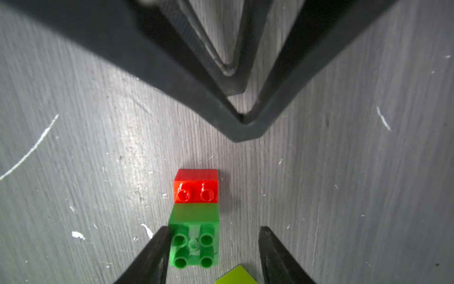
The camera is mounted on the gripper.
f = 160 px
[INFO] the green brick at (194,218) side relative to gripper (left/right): left
